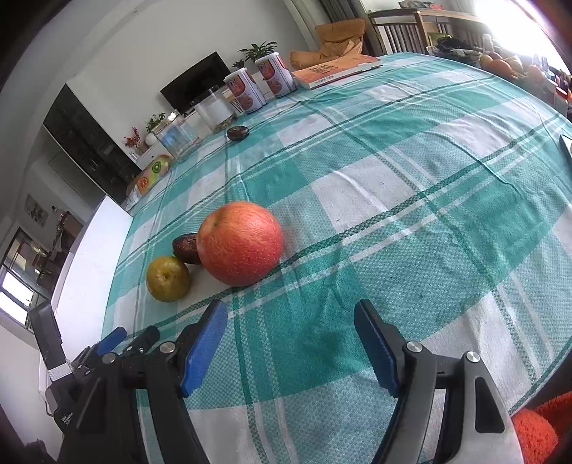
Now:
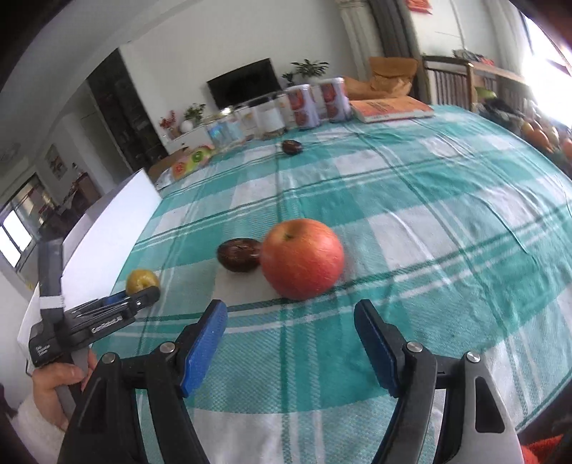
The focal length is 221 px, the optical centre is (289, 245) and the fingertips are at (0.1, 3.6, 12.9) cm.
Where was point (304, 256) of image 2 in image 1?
[228, 241]
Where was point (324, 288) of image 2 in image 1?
[265, 269]
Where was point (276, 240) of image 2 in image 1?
[205, 231]
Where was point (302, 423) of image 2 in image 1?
[266, 413]
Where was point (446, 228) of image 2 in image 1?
[400, 173]
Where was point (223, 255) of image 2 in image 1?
[179, 257]
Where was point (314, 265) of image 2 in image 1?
[240, 247]
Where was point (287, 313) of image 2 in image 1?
[239, 301]
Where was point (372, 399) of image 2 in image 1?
[332, 383]
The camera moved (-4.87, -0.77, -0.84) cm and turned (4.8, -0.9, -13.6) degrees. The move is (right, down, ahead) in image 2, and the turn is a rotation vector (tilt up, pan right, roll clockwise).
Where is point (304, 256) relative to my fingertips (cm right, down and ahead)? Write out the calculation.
Same point in image 1: (228, 241)
Lens distortion: small
Corrected for the turn = (228, 241) rotated by (-4.8, 0.9, 13.6) degrees = (232, 246)
Disparity in x = 232 - 304 = -72 px
Pixels from centre = 232 - 289 = -57 px
Depth = (focal length · move right - pixels from centre · move ahead) / disparity = (221 · (-4.87) - (-57) · (-0.84)) / (-72) = (-1076.27 - 47.88) / (-72) = -1124.15 / (-72) = 15.6 cm
Right of the camera = (x - centre x) · depth / focal length = (304 - 289) · 15.6 / 221 = 1.1 cm
Down from the camera = (y - centre y) · depth / focal length = (256 - 245) · 15.6 / 221 = 0.8 cm
Offset = (right, down, depth) - fingertips = (1.1, 0.8, 15.6) - (0.1, 3.6, 12.9) = (1.0, -2.8, 2.7) cm
Would closing now pinch that exact spot? no
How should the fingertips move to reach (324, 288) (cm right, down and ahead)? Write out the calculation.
Same point in image 1: (265, 269)
Lens distortion: small
Corrected for the turn = (265, 269) rotated by (-4.8, 0.9, 13.6) degrees = (261, 282)
Disparity in x = 261 - 324 = -63 px
Pixels from centre = 261 - 289 = -28 px
Depth = (focal length · move right - pixels from centre · move ahead) / disparity = (221 · (-4.87) - (-28) · (-0.84)) / (-63) = (-1076.27 - 23.52) / (-63) = -1099.79 / (-63) = 17.5 cm
Right of the camera = (x - centre x) · depth / focal length = (324 - 289) · 17.5 / 221 = 2.8 cm
Down from the camera = (y - centre y) · depth / focal length = (288 - 245) · 17.5 / 221 = 3.4 cm
Offset = (right, down, depth) - fingertips = (2.8, 3.4, 17.5) - (0.1, 3.6, 12.9) = (2.7, -0.2, 4.6) cm
Would closing now pinch that exact spot? no
